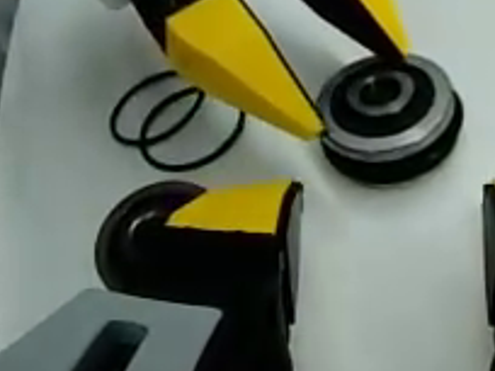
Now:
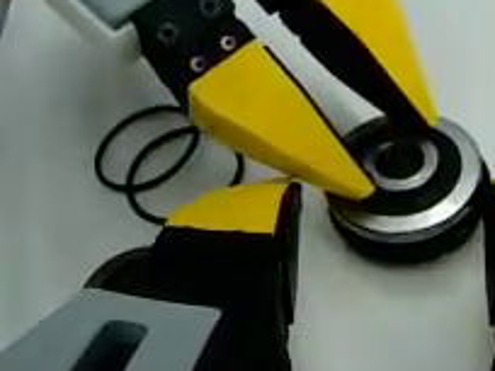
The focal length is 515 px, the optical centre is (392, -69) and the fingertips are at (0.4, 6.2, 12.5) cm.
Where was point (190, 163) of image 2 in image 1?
[195, 119]
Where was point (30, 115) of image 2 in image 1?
[47, 87]
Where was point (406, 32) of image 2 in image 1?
out of view
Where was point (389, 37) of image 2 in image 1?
out of view
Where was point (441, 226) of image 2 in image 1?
[417, 145]
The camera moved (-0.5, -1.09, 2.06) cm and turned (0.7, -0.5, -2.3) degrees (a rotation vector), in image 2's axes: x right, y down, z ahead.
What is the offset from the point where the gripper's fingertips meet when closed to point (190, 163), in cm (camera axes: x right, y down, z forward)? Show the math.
In image 1: (195, 119)
Lens distortion: too large to triangulate
Depth ≈ 15.1 cm
Right of the camera ≈ -6.8 cm
Down from the camera ≈ 7.8 cm
Offset = (right, down, depth) − fingertips = (-6.8, 7.8, 15.1) − (0.4, 6.2, 12.5) = (-7.2, 1.6, 2.6) cm
Would closing now pinch that exact spot? no
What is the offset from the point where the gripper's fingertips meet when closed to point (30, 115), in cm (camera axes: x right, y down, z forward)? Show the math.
In image 1: (47, 87)
Lens distortion: too large to triangulate
Depth ≈ 17.4 cm
Right of the camera ≈ -15.8 cm
Down from the camera ≈ 8.0 cm
Offset = (right, down, depth) − fingertips = (-15.8, 8.0, 17.4) − (0.4, 6.2, 12.5) = (-16.2, 1.8, 4.9) cm
Would closing now pinch that exact spot? no
